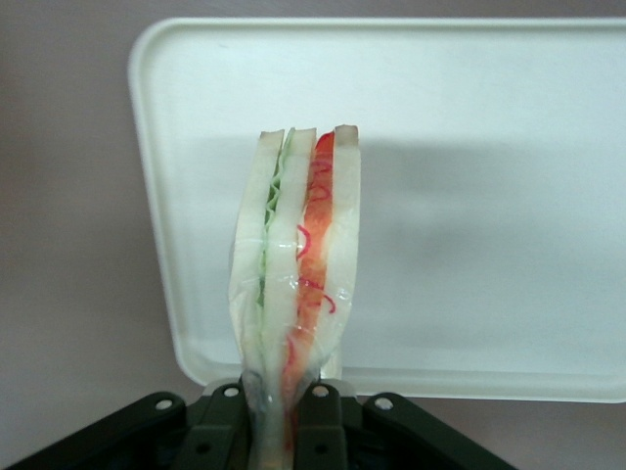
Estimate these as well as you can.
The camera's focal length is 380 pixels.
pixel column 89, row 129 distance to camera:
0.248 meters
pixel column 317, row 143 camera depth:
0.173 meters
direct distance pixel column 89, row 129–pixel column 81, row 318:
0.154 meters
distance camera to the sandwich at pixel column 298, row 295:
0.137 meters
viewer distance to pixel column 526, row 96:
0.227 meters
